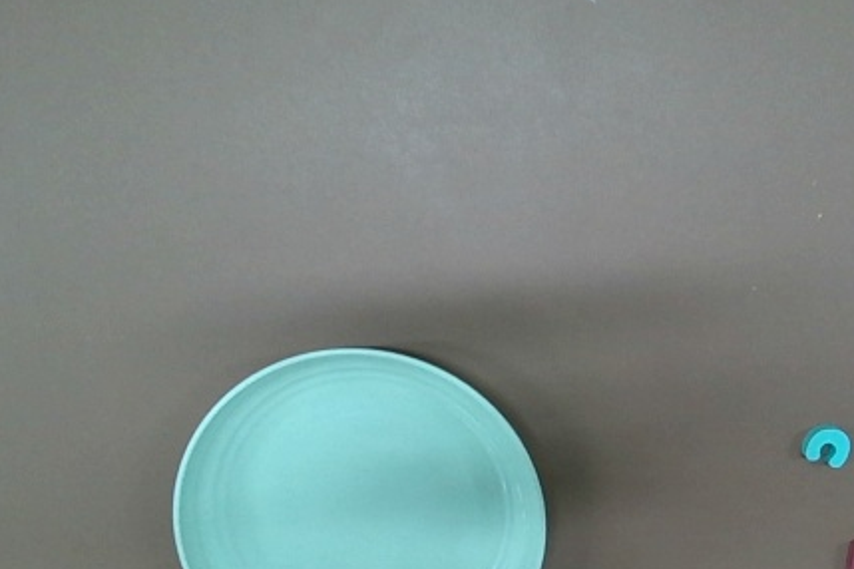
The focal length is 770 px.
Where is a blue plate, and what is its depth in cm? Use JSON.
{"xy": [361, 508], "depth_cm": 42.9}
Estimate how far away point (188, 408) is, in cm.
41.5
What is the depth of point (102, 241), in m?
0.39
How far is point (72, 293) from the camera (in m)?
0.40
